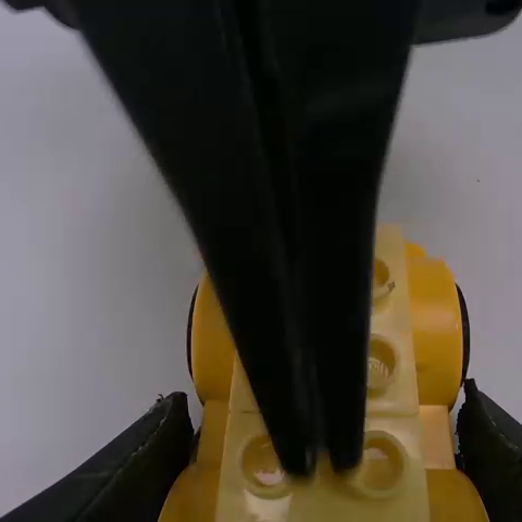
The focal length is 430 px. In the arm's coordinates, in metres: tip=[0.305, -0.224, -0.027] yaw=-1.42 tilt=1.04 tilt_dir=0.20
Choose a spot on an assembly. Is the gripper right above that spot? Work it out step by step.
Assembly: at (388, 375)
Going straight down, the gripper lands at: (317, 419)
Gap right in the picture ~ 0.015 m
Gap up in the picture ~ 0.000 m
Picture right, in the arm's axes = (cos(yaw), sin(yaw)) = (cos(-1.42), sin(-1.42)) = (0.150, -0.989)
Picture up, in the arm's axes = (-sin(yaw), cos(yaw)) = (0.989, 0.150)
Move = gap right * picture right + gap up * picture up = 0.015 * (0.150, -0.989) + 0.000 * (0.989, 0.150) = (0.002, -0.015) m
Goal = tip + move = (0.305, -0.224) + (0.002, -0.015) = (0.307, -0.239) m
Distance to move = sqrt(0.002**2 + (-0.015)**2) = 0.015 m
Lined up (within 0.02 m)? 0.015 < 0.02, so yes
